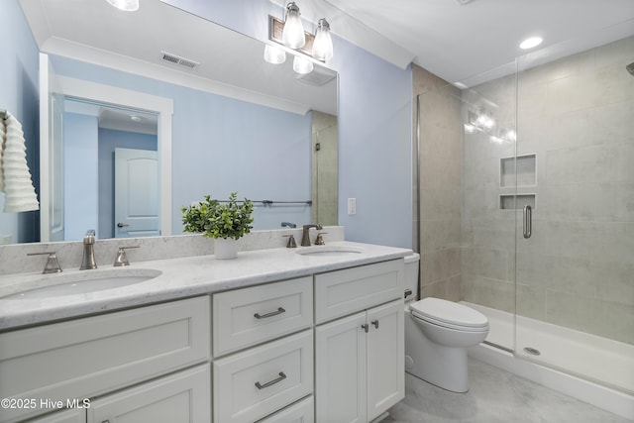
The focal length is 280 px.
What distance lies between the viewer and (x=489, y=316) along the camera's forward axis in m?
2.64

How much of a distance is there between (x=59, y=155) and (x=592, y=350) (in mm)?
3322

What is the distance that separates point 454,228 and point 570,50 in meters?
1.63

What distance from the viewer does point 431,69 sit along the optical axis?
8.32 feet

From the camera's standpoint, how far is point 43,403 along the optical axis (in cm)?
63

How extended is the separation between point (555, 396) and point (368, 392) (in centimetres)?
128

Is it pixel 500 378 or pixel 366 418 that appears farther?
pixel 500 378

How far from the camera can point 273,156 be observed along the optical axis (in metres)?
1.64

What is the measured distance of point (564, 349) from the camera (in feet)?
6.82

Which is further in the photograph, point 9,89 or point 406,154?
point 406,154

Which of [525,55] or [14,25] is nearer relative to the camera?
[14,25]

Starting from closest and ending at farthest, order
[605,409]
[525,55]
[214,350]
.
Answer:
[214,350], [605,409], [525,55]

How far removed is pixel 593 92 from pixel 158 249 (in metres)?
3.08

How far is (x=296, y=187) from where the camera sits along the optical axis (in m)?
1.73

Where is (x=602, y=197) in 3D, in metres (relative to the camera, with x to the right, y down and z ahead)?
(2.10, -0.10, 2.09)

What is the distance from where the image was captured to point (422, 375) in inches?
74.4

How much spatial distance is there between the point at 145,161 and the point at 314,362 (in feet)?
3.62

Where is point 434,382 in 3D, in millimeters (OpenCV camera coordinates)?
(753, 1100, 1828)

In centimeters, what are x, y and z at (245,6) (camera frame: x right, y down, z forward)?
(-37, -107, 149)

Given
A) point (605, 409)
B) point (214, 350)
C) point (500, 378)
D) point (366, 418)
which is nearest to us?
point (214, 350)

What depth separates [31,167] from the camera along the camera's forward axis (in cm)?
100

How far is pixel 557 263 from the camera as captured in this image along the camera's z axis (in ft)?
7.62

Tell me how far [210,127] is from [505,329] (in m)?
2.74
